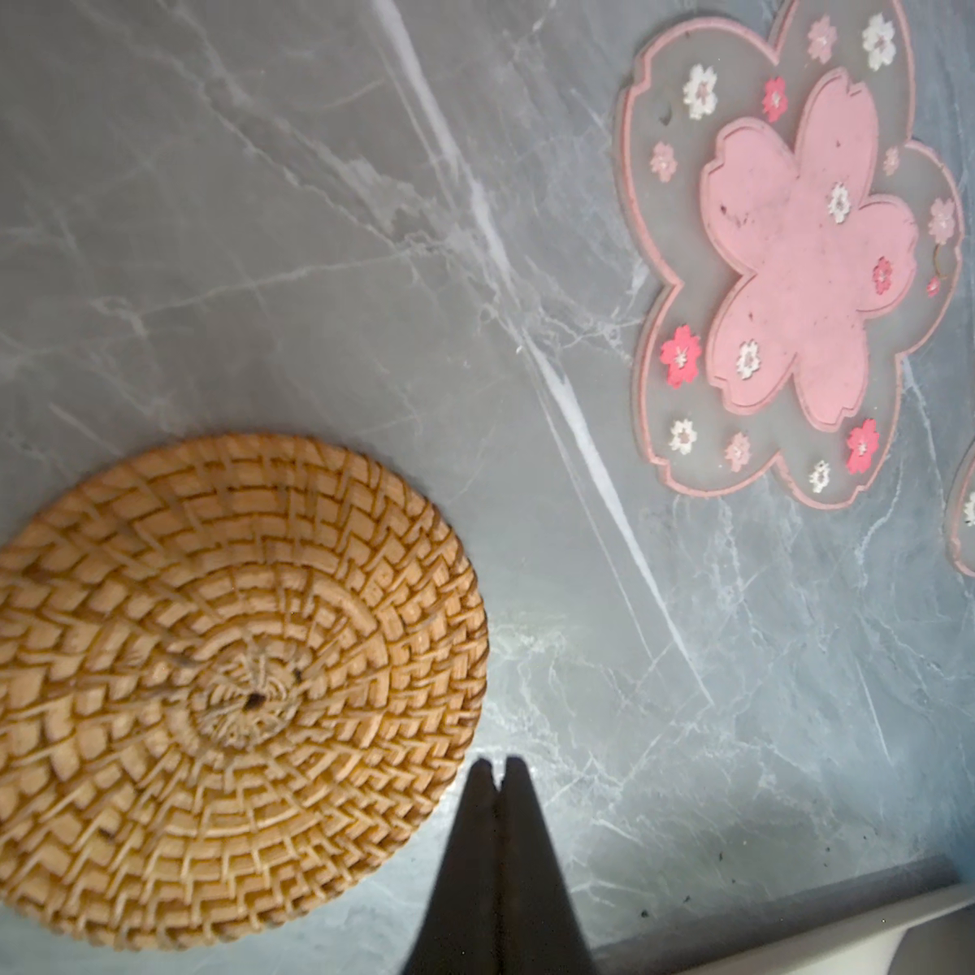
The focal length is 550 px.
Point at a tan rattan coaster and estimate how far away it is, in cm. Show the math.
Position in the image: (212, 685)
Endpoints: (102, 474), (317, 905)
Apparent span = √((317 − 102)² + (905 − 474)²) = 482 px
Real span ≈ 10.5 cm
Depth = focal length × real span / apparent span = 550 × 10.5 / 482 = 12.0 cm
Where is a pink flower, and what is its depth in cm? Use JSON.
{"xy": [797, 241], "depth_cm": 16.9}
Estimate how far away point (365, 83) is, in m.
0.112
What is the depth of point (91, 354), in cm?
10.1
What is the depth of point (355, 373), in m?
0.121
